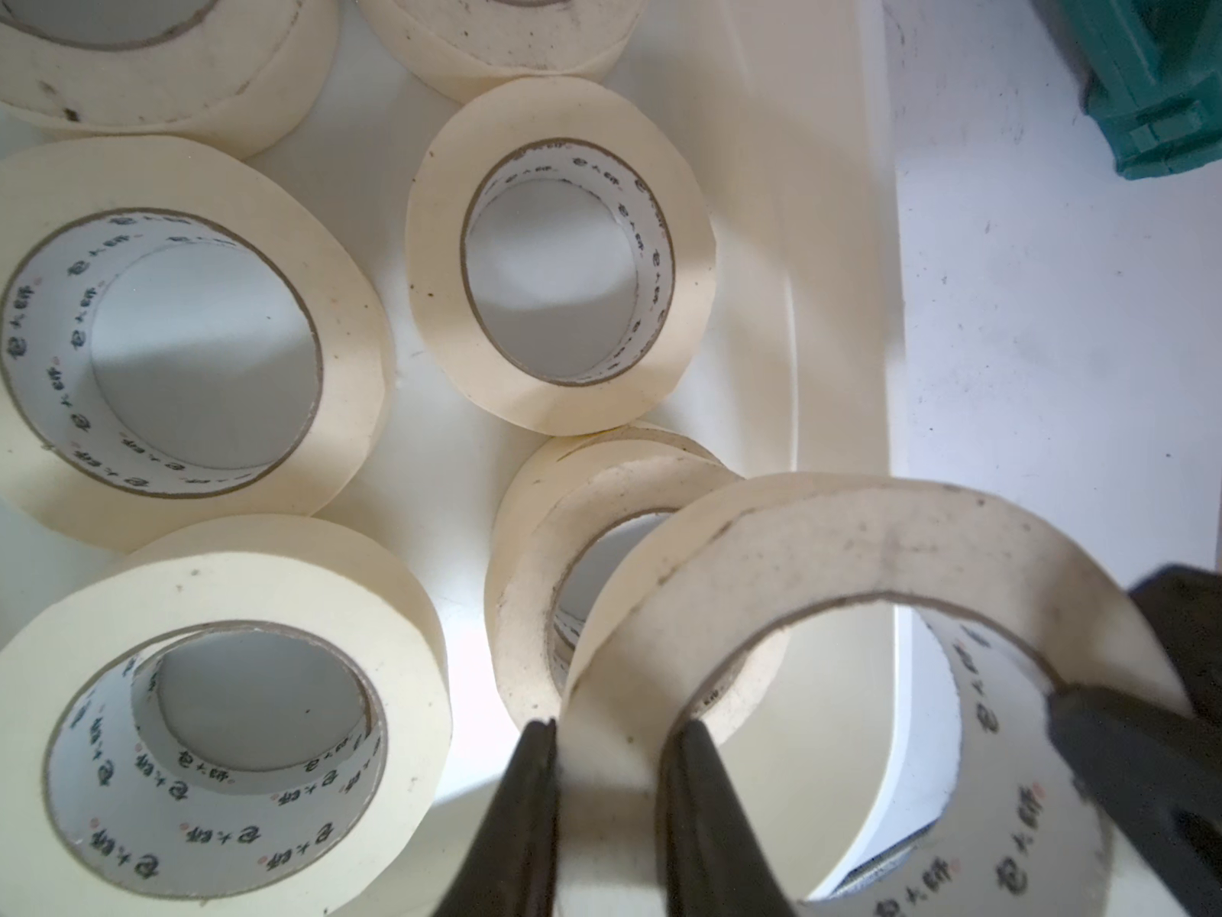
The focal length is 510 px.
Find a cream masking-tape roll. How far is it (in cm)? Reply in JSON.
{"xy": [553, 128], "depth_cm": 17.5}
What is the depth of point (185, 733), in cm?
20.1
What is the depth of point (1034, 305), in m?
0.311
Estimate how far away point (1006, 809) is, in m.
0.103
